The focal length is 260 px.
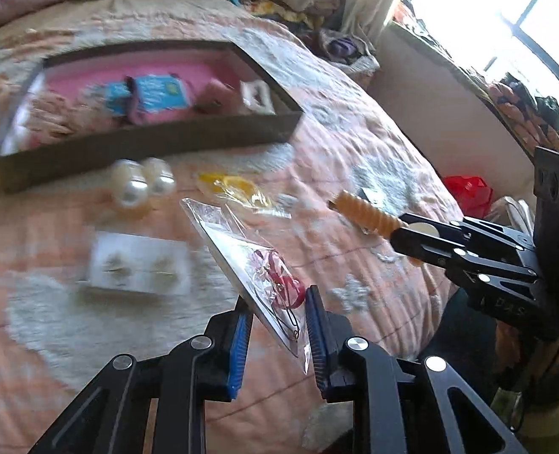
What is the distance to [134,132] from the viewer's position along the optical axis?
167mm

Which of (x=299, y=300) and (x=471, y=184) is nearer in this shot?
(x=299, y=300)

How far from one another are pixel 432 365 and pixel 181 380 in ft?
0.249

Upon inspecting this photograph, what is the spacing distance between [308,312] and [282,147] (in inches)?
7.96

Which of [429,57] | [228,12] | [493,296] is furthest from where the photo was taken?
[429,57]

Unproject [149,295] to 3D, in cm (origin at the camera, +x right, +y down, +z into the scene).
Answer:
(-8.2, 4.3, 14.6)

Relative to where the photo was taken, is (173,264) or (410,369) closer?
(410,369)

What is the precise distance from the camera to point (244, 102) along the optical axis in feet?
0.801

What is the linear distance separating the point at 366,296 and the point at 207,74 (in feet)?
1.114

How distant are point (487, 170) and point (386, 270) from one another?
4.806 feet

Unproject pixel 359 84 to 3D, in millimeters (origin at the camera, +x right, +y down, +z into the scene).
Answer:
(477, -852, 1346)

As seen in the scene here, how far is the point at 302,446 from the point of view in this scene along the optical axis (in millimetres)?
140

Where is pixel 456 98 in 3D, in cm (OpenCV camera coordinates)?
(104.8, -76.3, 114.3)

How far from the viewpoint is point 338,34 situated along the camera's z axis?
127.4 cm

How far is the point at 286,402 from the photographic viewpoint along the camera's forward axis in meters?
0.143

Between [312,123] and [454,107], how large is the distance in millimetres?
1434

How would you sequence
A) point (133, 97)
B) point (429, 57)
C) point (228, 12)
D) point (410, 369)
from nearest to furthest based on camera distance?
1. point (410, 369)
2. point (133, 97)
3. point (228, 12)
4. point (429, 57)

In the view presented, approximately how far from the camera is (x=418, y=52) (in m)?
1.208

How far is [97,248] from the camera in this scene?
135mm

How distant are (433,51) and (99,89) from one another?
1746mm

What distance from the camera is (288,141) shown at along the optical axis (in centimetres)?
27.6

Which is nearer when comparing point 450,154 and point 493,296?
point 493,296

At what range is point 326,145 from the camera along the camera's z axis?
11.83 inches
